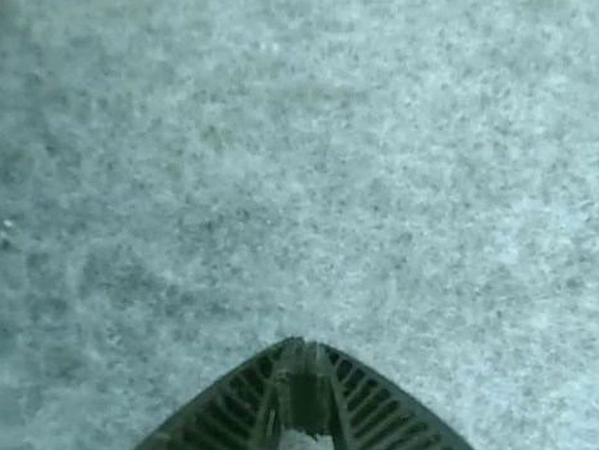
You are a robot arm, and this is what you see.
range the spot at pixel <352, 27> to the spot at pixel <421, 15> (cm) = 1.7
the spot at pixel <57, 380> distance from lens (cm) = 12.6
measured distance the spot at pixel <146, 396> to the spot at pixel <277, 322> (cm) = 3.2
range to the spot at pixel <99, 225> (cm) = 13.0
